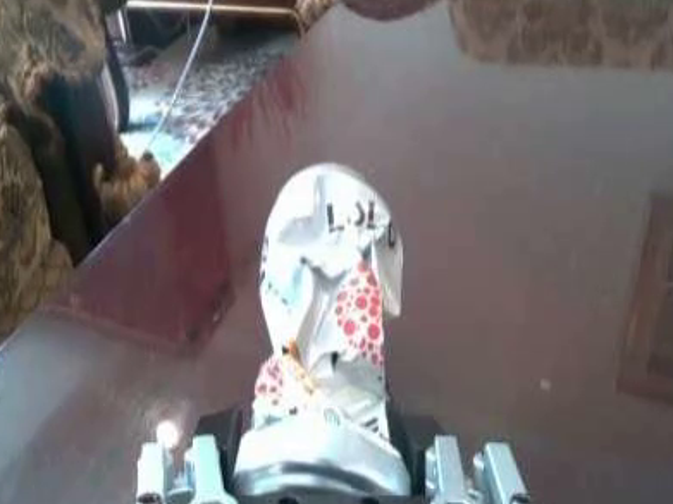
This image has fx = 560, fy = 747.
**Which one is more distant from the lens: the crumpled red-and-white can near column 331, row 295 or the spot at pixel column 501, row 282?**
The spot at pixel column 501, row 282.

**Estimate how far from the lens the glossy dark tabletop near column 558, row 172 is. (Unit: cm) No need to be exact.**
Roughly 36 cm.

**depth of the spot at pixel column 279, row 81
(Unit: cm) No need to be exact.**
Roughly 49 cm.

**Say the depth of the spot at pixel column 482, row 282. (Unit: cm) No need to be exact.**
Roughly 29 cm.

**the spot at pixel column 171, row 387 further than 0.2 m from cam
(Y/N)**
Y.

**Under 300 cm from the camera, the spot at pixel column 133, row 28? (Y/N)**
Y.

